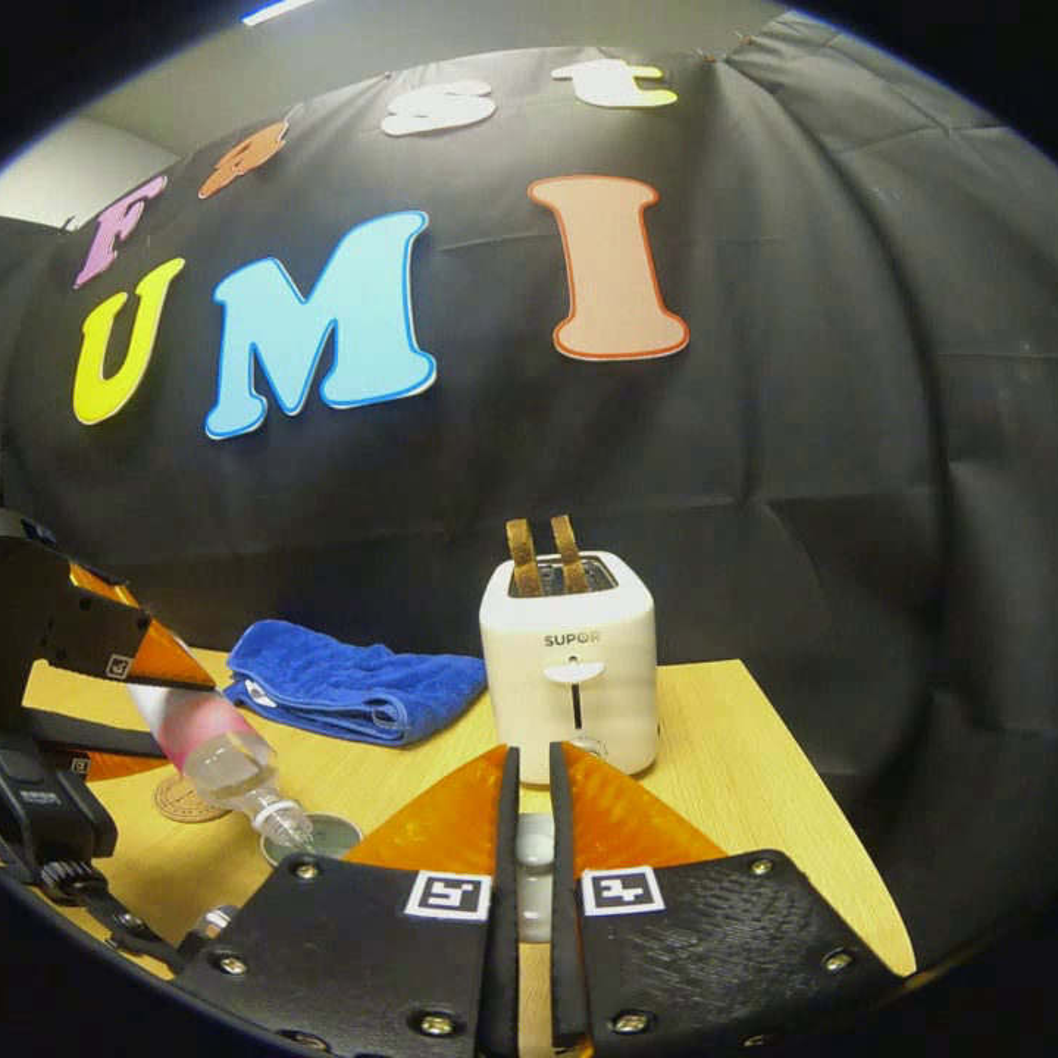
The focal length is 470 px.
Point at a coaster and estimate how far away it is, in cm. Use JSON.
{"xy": [182, 795], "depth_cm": 25.9}
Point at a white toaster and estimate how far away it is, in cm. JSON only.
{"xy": [567, 644], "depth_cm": 28.9}
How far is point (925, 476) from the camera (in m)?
0.35
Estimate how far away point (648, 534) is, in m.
0.52
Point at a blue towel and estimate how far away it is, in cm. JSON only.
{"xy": [379, 695], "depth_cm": 41.0}
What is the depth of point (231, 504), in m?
0.55
